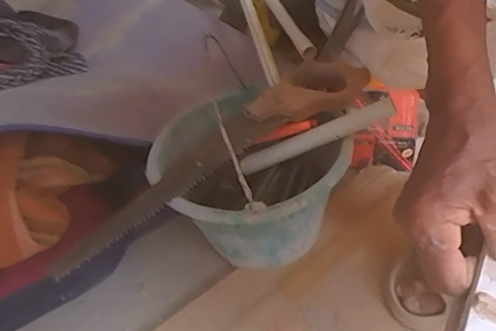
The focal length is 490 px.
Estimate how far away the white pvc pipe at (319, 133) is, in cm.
65.9
